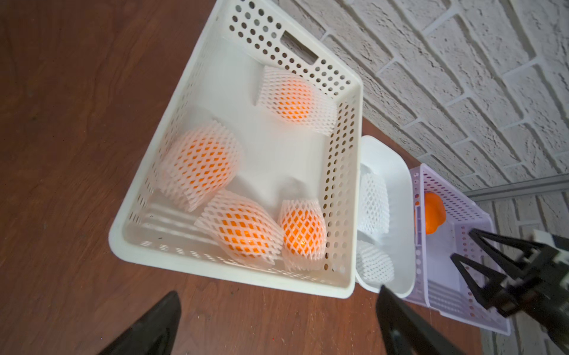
Is the tool tip left of the white perforated plastic basket near (x=233, y=273)?

No.

In the direction the gripper is pointing, how far off is the white perforated plastic basket near (x=233, y=273)?

6.5 cm.

